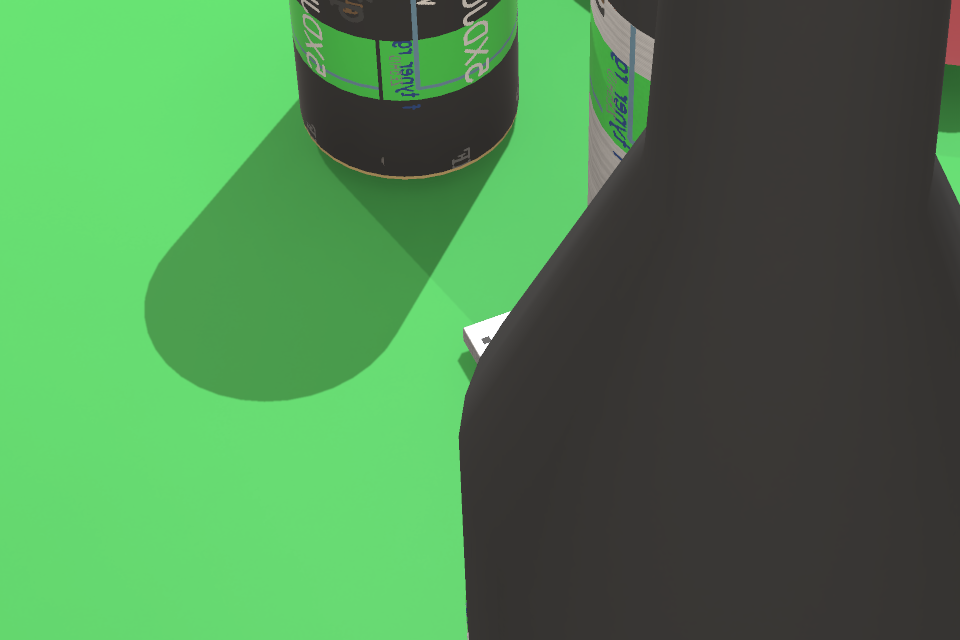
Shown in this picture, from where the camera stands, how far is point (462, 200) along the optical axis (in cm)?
60.5

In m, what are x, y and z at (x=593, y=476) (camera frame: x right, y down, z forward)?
(0.013, 0.018, 0.295)

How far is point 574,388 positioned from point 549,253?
30.0 centimetres

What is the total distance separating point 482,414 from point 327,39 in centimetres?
27.4

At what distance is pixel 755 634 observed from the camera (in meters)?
0.29

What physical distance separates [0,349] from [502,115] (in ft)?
0.42

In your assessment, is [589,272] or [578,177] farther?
[578,177]

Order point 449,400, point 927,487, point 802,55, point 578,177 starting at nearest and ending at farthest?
point 802,55 → point 927,487 → point 449,400 → point 578,177

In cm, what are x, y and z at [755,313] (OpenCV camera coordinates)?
(3.0, -0.1, 27.6)

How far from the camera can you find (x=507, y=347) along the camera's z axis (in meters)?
0.32

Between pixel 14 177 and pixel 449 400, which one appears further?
pixel 14 177

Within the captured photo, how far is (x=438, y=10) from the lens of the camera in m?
0.57

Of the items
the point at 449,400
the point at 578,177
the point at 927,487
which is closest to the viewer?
the point at 927,487

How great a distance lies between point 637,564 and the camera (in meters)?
0.29

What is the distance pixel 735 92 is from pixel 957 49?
368 mm

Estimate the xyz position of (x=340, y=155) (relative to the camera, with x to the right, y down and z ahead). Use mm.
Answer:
(-33, -39, 606)

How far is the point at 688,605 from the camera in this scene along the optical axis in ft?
0.96

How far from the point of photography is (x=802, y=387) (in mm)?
280

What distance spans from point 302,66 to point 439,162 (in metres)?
0.04

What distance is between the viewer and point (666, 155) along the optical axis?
273mm

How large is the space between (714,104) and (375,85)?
0.33 meters

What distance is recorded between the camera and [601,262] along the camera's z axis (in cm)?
29.0

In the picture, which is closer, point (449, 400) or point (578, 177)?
point (449, 400)
